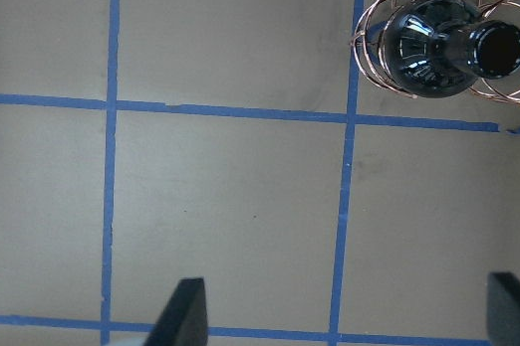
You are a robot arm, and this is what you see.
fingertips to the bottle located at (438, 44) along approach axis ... 12.5 cm
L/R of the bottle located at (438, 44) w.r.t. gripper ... right
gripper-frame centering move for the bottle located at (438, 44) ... 6.5 cm to the right, then 9.1 cm up
